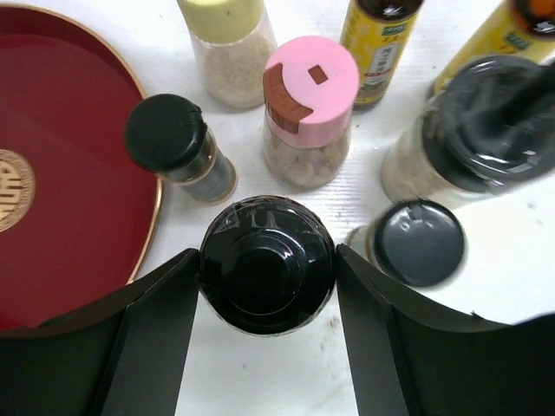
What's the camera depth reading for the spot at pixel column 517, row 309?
Estimated at 24.2 cm.
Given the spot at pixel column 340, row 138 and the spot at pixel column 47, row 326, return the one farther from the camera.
That's the spot at pixel column 340, row 138.
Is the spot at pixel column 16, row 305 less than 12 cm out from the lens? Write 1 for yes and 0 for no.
0
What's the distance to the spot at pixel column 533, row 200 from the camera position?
Somewhere near 25.3 cm.
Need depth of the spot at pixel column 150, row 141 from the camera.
Depth: 16.5 cm.
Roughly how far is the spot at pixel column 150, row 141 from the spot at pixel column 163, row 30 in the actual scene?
Best guess: 18.0 cm.
